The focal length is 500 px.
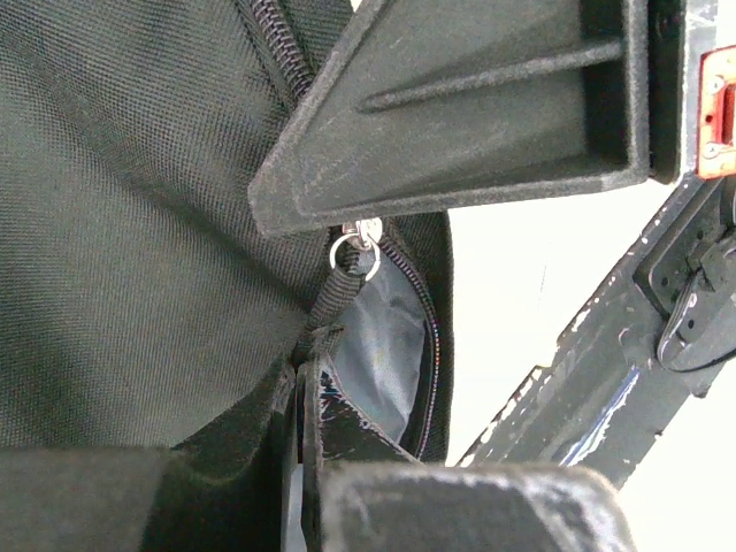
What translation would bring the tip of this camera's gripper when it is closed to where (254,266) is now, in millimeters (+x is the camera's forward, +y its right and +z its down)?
(31, -23, -30)

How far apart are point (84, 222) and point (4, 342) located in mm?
43

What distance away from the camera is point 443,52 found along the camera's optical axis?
0.10 meters

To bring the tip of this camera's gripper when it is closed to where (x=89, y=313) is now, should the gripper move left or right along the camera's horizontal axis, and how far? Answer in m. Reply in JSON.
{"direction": "left", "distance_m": 0.071}

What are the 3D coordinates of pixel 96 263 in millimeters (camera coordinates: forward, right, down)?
(151, -87, -4)

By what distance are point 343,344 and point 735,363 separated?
0.34 m

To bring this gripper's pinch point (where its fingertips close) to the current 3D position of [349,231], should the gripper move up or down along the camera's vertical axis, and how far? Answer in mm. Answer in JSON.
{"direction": "up", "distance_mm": 39}

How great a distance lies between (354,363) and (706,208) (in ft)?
0.93

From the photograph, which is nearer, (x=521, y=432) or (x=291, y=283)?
(x=291, y=283)

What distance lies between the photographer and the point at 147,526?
0.111 feet

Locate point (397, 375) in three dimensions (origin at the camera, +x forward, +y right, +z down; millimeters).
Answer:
(172, 10, 34)

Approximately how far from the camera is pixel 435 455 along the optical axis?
0.18 metres

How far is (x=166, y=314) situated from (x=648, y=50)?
151 millimetres

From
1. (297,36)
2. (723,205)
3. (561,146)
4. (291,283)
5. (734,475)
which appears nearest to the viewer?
(561,146)

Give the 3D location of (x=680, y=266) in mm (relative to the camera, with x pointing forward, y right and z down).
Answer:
(327, 198, -6)

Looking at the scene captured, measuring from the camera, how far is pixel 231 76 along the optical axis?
0.463 feet

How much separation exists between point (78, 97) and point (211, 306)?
80 millimetres

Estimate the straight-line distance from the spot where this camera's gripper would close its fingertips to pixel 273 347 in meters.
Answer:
0.05

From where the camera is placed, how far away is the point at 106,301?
15.4cm

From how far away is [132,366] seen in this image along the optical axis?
0.536 ft

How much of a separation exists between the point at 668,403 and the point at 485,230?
7.52 inches

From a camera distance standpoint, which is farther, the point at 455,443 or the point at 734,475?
the point at 734,475

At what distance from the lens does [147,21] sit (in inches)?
4.95

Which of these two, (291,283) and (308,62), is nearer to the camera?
(308,62)

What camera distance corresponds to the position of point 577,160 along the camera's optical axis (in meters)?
0.10

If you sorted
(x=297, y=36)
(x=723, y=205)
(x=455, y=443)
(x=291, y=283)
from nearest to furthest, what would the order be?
1. (x=297, y=36)
2. (x=291, y=283)
3. (x=455, y=443)
4. (x=723, y=205)

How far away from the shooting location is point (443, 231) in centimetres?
15.4
